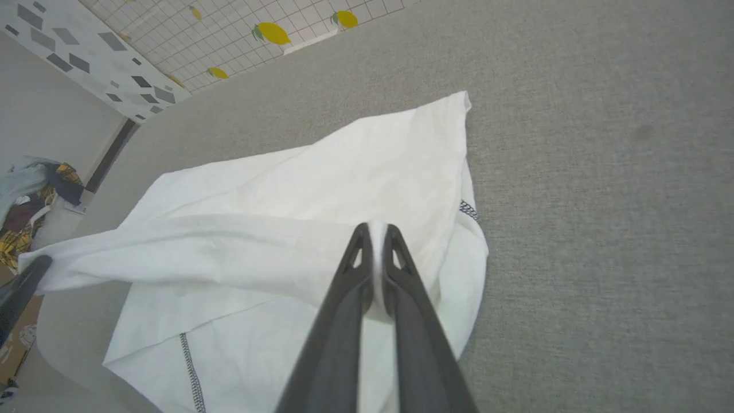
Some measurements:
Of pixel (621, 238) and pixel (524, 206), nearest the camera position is pixel (621, 238).
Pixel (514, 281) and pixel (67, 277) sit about 36 centimetres from each other.
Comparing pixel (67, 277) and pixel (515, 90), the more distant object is pixel (67, 277).
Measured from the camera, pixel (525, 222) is 15 centimetres away.
